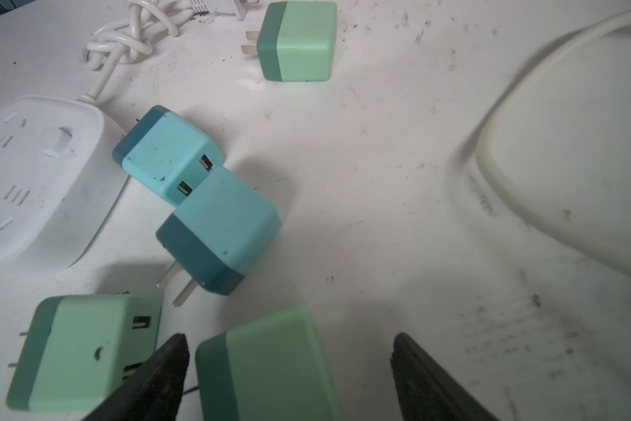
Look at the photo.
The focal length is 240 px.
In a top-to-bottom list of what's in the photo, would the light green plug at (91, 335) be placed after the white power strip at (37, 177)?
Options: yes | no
yes
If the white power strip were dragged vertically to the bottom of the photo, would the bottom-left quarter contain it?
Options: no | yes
yes
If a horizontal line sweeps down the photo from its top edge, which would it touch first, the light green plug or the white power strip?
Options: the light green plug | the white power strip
the white power strip
